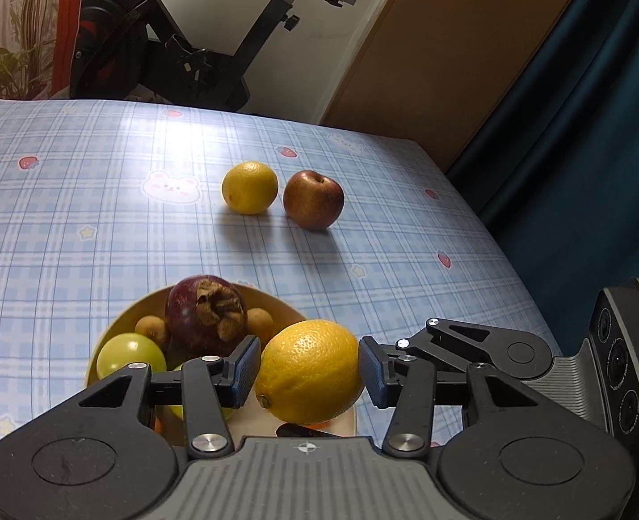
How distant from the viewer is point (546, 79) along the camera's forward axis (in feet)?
1.639

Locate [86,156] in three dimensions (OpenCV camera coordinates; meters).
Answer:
(-0.268, -0.120, 0.301)

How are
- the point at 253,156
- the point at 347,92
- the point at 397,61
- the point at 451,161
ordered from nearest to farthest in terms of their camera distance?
1. the point at 253,156
2. the point at 397,61
3. the point at 347,92
4. the point at 451,161

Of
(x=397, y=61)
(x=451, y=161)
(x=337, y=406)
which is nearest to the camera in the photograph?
(x=337, y=406)

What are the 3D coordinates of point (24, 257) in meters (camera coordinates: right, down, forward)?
(-0.260, -0.003, 0.207)

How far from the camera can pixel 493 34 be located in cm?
49.0

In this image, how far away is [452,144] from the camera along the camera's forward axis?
0.691 meters

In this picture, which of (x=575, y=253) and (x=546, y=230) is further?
(x=546, y=230)

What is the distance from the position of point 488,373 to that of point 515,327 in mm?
431

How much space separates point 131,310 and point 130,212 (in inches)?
4.94

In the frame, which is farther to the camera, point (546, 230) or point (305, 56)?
point (305, 56)

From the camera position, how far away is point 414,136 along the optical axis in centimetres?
69.2

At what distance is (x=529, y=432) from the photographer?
5.5 centimetres

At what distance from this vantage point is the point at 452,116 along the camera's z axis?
2.107ft

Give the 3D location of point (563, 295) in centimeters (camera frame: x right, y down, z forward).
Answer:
(44.3, 6.2, 48.1)

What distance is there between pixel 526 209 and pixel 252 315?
58.7 cm

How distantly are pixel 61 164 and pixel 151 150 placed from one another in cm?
11.5

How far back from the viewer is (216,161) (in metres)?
0.384

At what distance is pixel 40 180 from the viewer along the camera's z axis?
25.5 cm

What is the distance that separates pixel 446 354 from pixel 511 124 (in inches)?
25.48

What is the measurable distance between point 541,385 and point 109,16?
4.200 ft

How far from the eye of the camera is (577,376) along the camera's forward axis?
135 mm

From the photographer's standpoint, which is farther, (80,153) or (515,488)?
(80,153)
